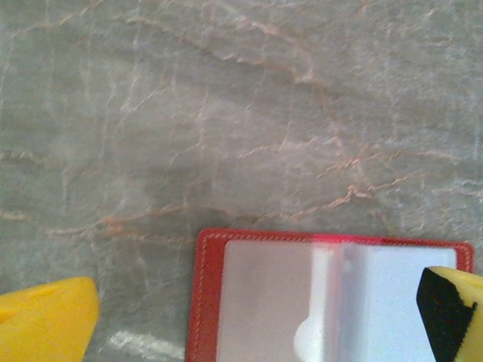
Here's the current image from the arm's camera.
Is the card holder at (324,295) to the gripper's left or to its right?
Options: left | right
right
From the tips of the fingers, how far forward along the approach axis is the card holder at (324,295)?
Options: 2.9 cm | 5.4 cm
5.4 cm
